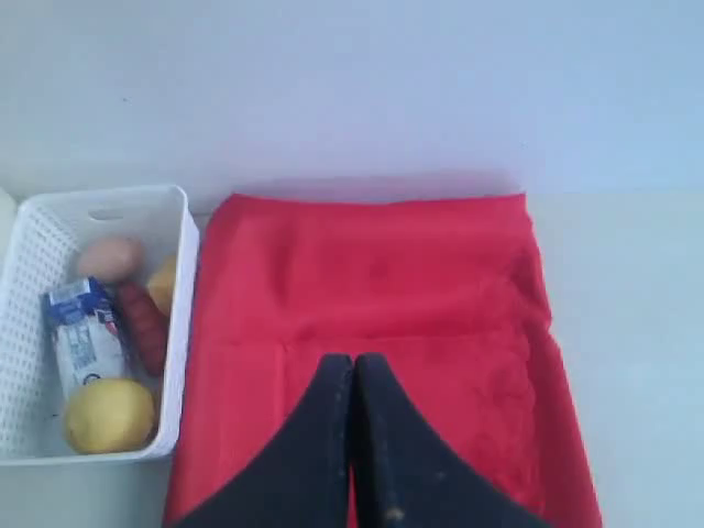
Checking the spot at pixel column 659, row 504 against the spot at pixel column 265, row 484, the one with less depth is the spot at pixel column 265, row 484.
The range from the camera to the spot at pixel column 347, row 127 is 43cm.
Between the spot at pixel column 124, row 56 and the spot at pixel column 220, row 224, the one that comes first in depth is the spot at pixel column 124, row 56.
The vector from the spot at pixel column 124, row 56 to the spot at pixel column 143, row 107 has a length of 5cm.
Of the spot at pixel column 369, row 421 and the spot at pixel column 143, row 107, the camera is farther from the spot at pixel column 143, row 107.
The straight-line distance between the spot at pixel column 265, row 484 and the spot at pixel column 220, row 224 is 45cm.
